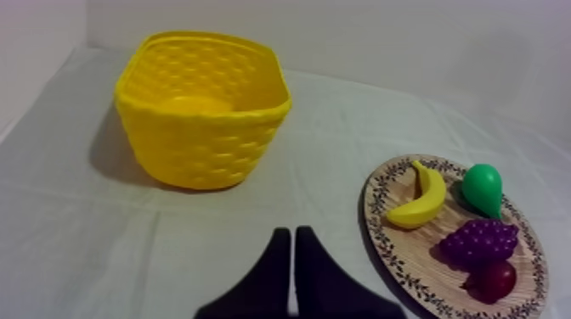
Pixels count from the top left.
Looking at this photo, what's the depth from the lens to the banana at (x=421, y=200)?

39.1cm

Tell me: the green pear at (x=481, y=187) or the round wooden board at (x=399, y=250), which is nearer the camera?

the round wooden board

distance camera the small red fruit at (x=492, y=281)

30.9cm

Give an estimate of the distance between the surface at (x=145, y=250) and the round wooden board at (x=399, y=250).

28.0cm

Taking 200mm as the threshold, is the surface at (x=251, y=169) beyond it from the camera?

yep

